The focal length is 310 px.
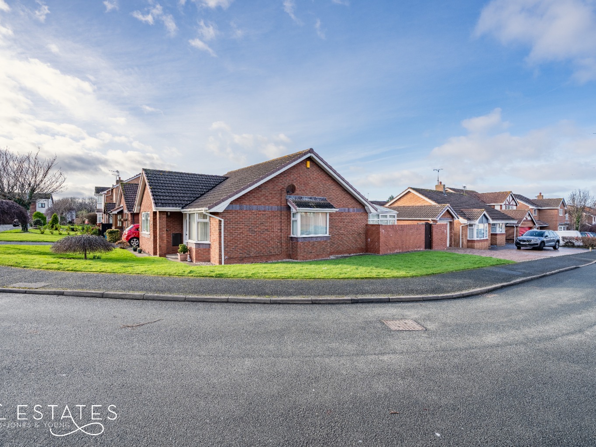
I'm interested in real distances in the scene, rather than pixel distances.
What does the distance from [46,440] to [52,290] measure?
23.7ft

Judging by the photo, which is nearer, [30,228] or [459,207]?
[459,207]

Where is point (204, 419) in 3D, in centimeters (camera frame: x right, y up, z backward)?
(-104, -218, -343)

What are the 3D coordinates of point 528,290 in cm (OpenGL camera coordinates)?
(798, -233, -1059)

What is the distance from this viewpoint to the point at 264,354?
510 centimetres

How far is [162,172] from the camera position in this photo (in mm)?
19193

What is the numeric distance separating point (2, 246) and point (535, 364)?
25.4 metres

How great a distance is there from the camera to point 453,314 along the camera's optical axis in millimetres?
7564

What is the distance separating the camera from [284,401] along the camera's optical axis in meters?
3.78

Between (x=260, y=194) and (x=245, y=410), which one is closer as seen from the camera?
(x=245, y=410)

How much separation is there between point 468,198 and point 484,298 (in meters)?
29.3

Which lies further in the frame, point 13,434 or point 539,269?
point 539,269

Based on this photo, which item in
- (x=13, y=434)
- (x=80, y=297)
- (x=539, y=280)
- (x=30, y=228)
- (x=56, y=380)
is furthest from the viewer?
(x=30, y=228)

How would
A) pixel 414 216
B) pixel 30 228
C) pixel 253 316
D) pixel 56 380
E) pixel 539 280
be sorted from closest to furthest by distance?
pixel 56 380 → pixel 253 316 → pixel 539 280 → pixel 414 216 → pixel 30 228

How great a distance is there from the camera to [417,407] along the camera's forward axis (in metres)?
3.70

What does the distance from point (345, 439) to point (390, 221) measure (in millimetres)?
25620

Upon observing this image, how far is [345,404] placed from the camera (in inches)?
148

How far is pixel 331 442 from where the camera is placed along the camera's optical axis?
3.10 meters

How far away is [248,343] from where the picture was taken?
553 cm

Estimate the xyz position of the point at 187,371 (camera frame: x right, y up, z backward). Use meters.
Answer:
(-1.61, -2.16, -4.50)

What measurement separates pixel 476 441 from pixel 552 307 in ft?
24.4

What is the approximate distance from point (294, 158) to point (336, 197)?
3725 millimetres

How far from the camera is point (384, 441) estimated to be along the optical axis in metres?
3.12
